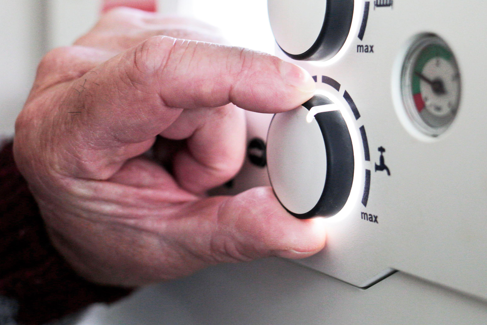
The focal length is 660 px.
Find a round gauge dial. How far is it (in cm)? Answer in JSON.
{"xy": [431, 84], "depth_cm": 23.8}
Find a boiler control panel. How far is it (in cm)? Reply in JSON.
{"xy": [393, 72], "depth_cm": 24.6}
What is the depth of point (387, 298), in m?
0.254
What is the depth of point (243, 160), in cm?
32.3
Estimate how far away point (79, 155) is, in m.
0.291
